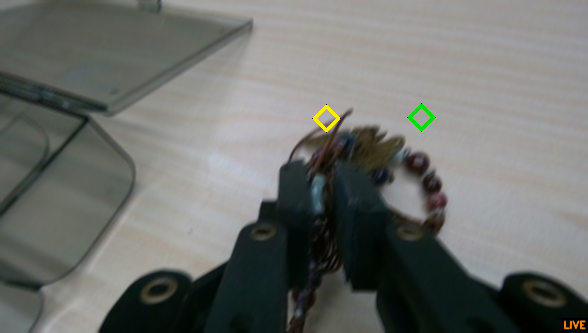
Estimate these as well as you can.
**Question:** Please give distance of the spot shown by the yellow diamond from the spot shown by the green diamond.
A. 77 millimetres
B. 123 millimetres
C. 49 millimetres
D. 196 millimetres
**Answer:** C.

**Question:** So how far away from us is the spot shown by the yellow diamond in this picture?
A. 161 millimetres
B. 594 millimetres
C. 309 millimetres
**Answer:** A.

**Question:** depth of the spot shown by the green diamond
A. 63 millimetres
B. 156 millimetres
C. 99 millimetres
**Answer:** B.

